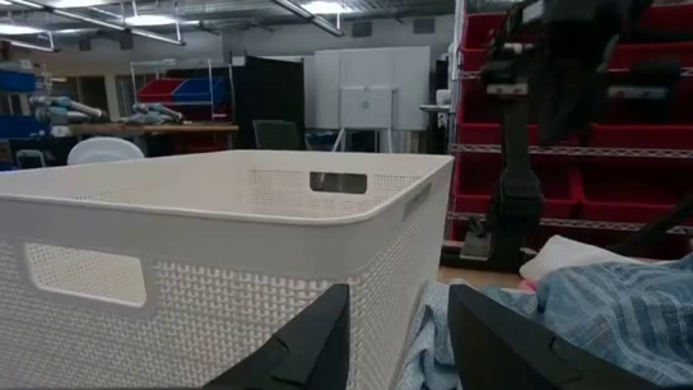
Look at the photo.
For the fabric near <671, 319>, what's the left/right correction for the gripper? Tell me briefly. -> Probably 20.5 cm right.
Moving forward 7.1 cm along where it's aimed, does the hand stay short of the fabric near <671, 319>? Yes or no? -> Yes.
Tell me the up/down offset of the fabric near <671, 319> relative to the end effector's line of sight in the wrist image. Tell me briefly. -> Just 10.1 cm down.
